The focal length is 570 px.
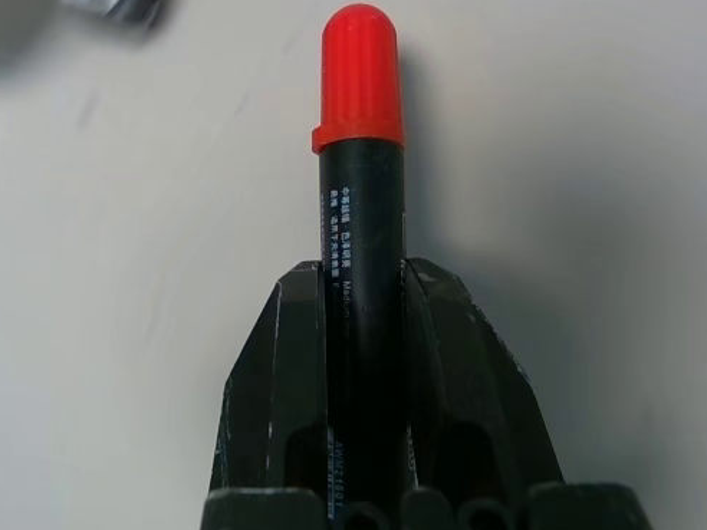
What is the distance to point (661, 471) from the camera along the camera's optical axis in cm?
14.1

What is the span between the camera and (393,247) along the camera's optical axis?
113 mm

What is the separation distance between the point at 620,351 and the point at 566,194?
41 mm

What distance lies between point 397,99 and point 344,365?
5.6cm

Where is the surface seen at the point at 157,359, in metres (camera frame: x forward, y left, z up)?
(0.141, 0.050, -0.024)

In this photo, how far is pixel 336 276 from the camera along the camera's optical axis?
0.112 metres

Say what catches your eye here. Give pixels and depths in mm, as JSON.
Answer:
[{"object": "red marker", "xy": [358, 191], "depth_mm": 112}]

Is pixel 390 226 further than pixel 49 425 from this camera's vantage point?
No

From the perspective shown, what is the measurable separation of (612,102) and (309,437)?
119mm

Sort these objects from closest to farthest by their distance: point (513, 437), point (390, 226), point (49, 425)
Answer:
point (513, 437), point (390, 226), point (49, 425)

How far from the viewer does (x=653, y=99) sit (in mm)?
147

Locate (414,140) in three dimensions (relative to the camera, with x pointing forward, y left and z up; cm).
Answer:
(14.6, -1.6, 3.2)

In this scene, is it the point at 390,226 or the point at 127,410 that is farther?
the point at 127,410

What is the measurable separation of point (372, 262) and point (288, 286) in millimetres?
17

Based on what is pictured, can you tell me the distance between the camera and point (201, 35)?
0.147 m

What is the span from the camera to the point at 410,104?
0.147m

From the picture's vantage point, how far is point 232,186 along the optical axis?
0.144m

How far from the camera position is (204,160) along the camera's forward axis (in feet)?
0.475
